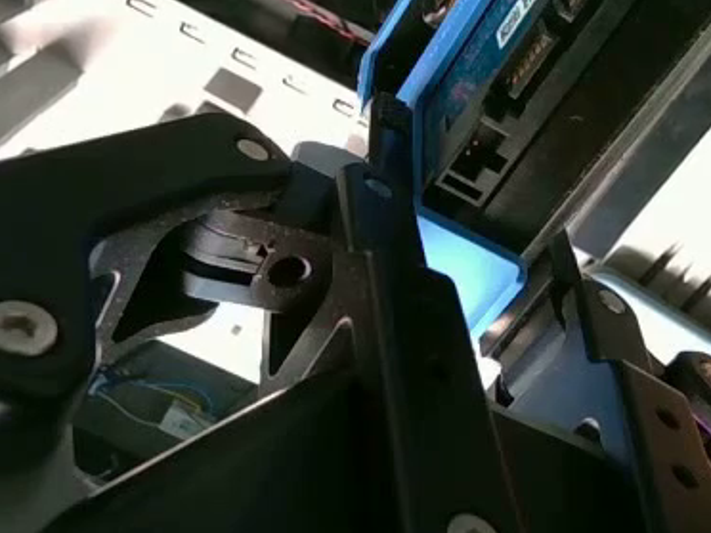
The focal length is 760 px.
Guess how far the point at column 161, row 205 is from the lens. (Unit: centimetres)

9.1 cm

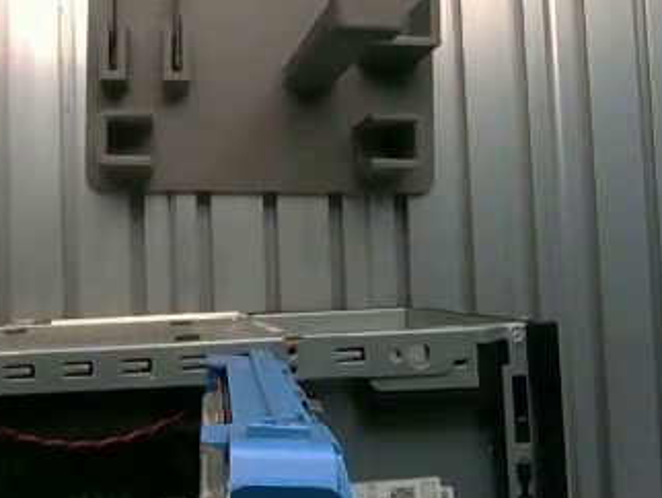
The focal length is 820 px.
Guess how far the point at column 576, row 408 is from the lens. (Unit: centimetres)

52.2 cm

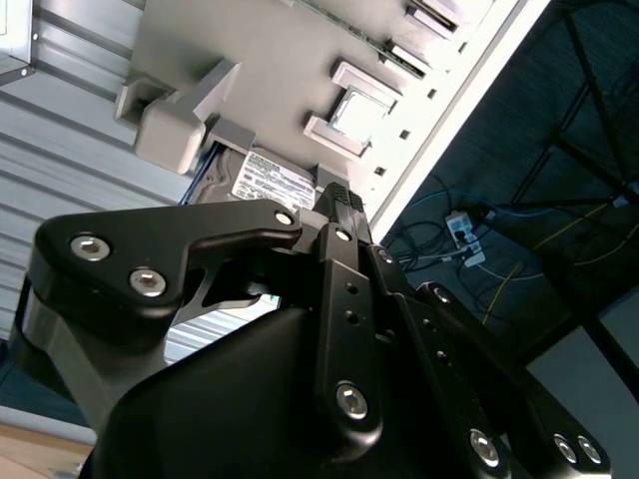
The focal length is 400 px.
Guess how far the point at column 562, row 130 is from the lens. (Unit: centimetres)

116.4 cm

